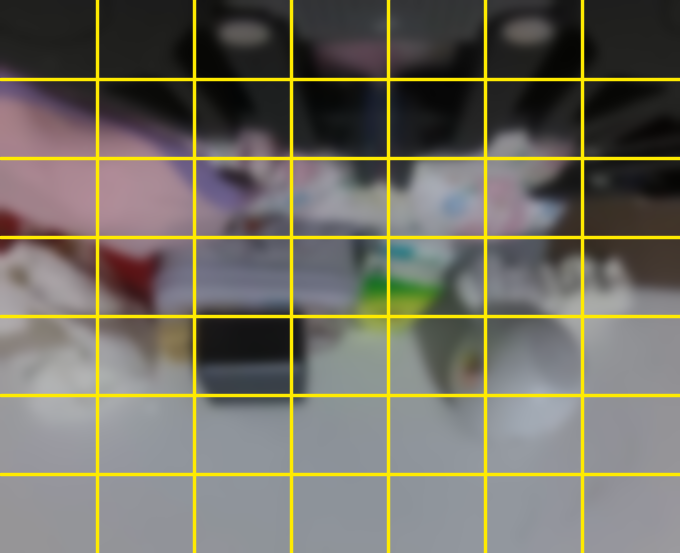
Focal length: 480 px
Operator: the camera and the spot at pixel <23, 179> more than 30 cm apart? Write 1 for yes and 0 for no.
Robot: 0
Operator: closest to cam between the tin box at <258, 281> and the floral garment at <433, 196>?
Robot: floral garment
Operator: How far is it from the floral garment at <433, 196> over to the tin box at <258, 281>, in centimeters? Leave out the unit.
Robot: 9.9
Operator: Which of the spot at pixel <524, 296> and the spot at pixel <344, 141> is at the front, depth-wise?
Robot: spot at pixel <344, 141>
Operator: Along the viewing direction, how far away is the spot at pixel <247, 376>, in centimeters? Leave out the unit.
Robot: 22.7
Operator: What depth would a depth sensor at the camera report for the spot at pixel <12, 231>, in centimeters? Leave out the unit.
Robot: 19.3
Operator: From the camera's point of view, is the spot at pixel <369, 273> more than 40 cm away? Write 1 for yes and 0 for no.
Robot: 0
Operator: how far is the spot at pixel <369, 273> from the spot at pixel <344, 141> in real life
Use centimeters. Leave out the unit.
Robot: 15.3
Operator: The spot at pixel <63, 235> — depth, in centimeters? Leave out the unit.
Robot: 21.5
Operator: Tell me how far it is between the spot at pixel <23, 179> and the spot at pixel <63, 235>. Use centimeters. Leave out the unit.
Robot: 6.1
